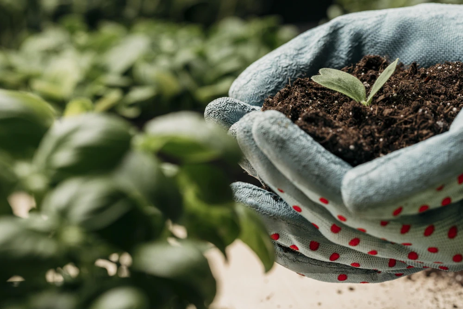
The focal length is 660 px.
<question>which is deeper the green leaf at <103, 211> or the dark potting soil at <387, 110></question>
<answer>The dark potting soil is farther.</answer>
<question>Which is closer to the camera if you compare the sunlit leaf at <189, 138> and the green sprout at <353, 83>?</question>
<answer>The sunlit leaf is the nearer one.</answer>
